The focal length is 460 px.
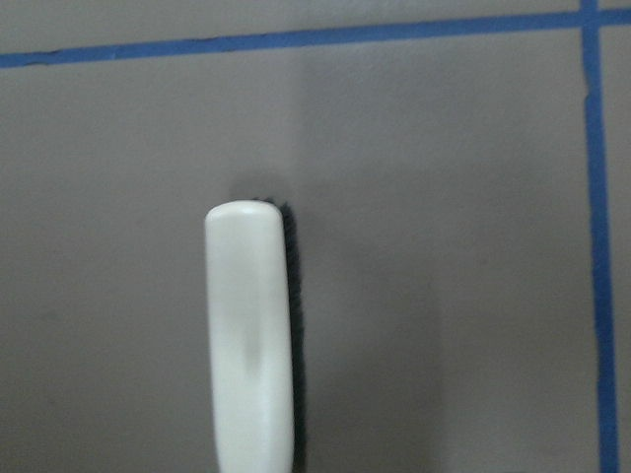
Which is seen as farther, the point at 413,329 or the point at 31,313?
the point at 31,313

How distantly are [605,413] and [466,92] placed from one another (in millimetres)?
195

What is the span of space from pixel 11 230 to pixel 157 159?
0.364 feet

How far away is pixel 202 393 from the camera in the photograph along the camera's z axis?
27.9cm

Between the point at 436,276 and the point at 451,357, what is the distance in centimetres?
4.7

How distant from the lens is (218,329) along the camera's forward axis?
24.2cm

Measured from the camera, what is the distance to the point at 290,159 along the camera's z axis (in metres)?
0.276

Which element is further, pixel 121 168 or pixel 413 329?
pixel 121 168

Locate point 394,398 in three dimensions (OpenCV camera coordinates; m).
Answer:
(0.045, 0.095, 0.265)

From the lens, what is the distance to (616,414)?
0.248m

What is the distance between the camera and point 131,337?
286 millimetres

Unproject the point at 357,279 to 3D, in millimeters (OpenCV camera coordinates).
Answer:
(24, 26, 269)

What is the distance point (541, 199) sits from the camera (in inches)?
10.10

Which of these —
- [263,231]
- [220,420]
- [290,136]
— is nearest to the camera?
[263,231]

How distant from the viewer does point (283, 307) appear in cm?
24.0

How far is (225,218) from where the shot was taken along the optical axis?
0.231m

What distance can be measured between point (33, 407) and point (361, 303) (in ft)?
0.731

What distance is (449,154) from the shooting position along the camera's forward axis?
0.264 meters

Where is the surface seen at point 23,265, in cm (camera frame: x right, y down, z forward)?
(-19.2, 2.0, 29.7)

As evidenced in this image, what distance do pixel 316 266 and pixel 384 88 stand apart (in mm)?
113

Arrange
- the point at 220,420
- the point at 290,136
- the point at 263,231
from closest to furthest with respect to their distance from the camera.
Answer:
the point at 263,231
the point at 220,420
the point at 290,136

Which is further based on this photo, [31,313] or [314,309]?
[31,313]

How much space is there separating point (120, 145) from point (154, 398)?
0.161 metres
